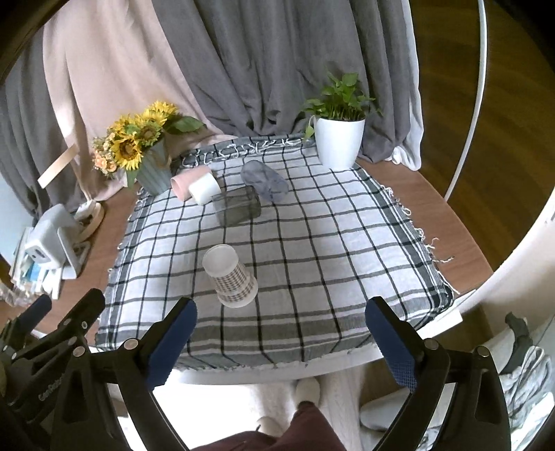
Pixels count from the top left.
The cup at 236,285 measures 5 centimeters across.
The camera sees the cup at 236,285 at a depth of 30 centimeters.
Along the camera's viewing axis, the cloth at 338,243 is 40 centimeters out.
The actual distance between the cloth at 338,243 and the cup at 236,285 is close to 21 centimeters.
